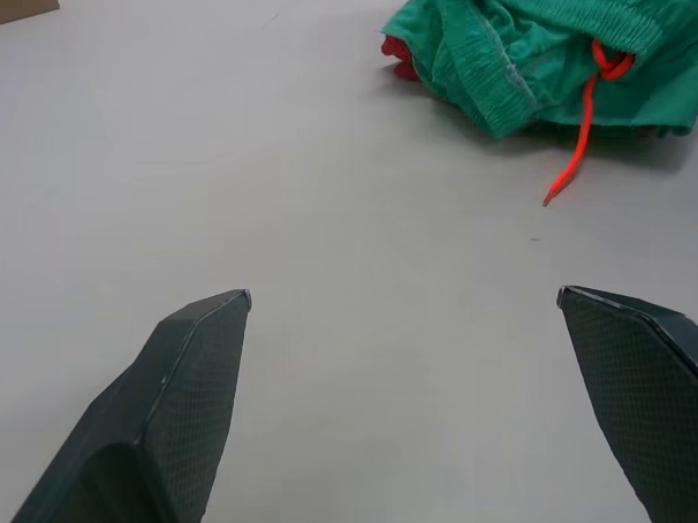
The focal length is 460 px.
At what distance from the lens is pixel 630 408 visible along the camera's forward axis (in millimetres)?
75

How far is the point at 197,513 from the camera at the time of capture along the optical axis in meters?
0.067

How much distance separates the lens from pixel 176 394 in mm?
64

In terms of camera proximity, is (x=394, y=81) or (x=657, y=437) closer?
(x=657, y=437)

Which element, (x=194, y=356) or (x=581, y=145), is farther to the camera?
(x=581, y=145)

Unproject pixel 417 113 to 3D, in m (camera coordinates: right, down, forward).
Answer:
(0.044, -0.096, 0.295)

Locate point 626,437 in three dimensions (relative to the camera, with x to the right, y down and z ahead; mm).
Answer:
(47, 30, 76)

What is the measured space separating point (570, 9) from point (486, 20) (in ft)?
0.155

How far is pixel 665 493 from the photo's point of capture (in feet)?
0.218

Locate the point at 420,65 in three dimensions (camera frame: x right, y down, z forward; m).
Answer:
(0.051, -0.138, 0.321)

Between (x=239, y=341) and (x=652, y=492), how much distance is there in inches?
3.00

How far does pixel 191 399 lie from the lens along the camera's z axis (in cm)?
6.8

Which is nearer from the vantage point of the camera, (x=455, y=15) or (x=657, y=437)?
(x=657, y=437)

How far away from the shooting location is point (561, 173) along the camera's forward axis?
25.0cm

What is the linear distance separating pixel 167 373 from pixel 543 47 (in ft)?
0.923

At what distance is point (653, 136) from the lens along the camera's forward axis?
27.6 cm

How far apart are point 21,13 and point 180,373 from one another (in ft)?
1.836

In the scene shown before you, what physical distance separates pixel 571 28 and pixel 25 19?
0.503m

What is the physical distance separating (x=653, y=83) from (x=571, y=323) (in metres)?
0.250

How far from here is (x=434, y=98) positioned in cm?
30.8

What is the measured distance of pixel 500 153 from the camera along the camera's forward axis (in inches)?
10.41
